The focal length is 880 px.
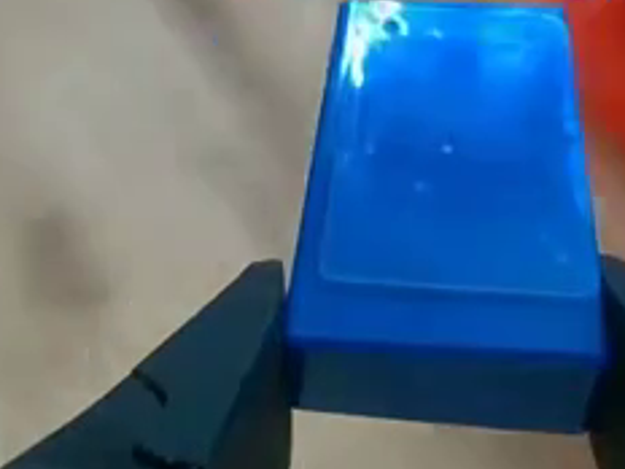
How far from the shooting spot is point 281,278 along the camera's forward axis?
0.101 m

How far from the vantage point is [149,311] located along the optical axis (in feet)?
0.779

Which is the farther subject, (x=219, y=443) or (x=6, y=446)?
(x=6, y=446)

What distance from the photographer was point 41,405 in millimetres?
233

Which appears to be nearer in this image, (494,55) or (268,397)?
(268,397)

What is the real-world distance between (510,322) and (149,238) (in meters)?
0.166

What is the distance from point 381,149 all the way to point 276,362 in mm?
33

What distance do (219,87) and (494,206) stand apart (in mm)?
168

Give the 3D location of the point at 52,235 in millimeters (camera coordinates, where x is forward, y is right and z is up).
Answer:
(246, -71, 0)

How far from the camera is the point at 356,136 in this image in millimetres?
108

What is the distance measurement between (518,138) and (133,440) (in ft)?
0.202

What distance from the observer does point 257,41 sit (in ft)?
0.848

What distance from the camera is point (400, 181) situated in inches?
4.04

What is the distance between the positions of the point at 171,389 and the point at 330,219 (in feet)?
0.109

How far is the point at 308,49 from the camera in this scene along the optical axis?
256mm

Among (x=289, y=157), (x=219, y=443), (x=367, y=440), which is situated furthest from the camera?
(x=289, y=157)

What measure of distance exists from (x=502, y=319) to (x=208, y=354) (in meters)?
0.031

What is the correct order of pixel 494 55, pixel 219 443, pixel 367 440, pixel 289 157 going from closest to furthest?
pixel 219 443 → pixel 494 55 → pixel 367 440 → pixel 289 157

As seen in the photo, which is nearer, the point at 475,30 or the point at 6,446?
the point at 475,30

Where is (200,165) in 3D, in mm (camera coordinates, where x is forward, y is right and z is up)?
(248, -31, 20)

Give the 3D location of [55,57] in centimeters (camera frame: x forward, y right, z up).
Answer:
(26.3, -7.7, 5.3)

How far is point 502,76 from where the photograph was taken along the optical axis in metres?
0.113

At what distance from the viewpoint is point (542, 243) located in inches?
3.79
